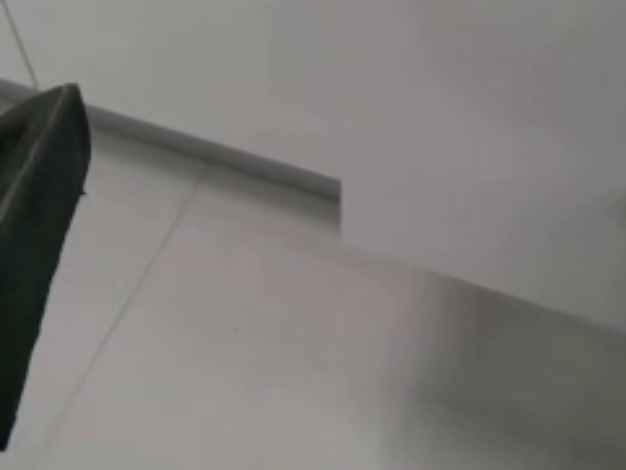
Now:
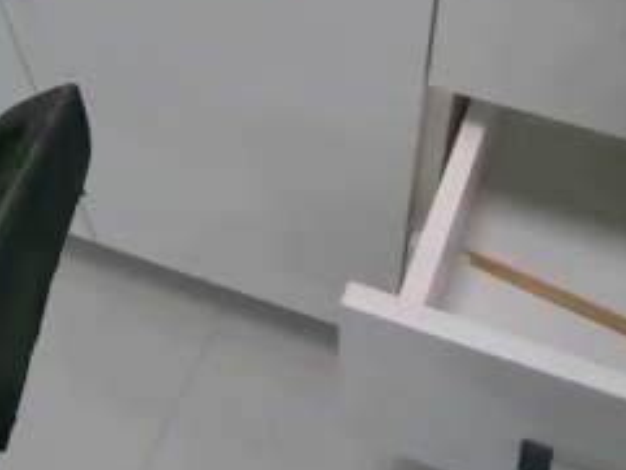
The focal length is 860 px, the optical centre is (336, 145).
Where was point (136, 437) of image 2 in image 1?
[88, 326]
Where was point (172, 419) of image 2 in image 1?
[135, 305]
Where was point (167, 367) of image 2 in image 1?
[130, 244]
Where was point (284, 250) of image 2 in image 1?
[271, 58]
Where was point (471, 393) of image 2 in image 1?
[556, 88]
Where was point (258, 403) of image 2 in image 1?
[244, 285]
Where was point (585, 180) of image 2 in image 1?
out of view
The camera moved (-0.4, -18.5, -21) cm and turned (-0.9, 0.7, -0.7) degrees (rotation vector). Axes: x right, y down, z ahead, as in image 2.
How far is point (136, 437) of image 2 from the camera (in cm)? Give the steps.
Same point in image 1: (88, 326)
Lens distortion: small
Corrected for the turn = (88, 326) rotated by (0.9, -0.7, 0.7) degrees = (75, 309)
Shift in y = 309 - 437 = -128 px
Pixels from centre = 309 - 145 = 164 px
Depth = (focal length * move down - pixels from centre * move ahead) / shift = (860 * (-18.5) - 164 * (-21)) / (-128) = (-15910 - (-3444)) / (-128) = -12466 / (-128) = 97.4 cm
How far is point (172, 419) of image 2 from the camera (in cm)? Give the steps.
Same point in image 1: (135, 305)
Lens distortion: small
Corrected for the turn = (135, 305) rotated by (0.9, -0.7, 0.7) degrees = (123, 289)
Shift in y = 289 - 419 = -130 px
Pixels from centre = 289 - 145 = 144 px
Depth = (focal length * move down - pixels from centre * move ahead) / shift = (860 * (-18.5) - 144 * (-21)) / (-130) = (-15910 - (-3024)) / (-130) = -12886 / (-130) = 99.1 cm
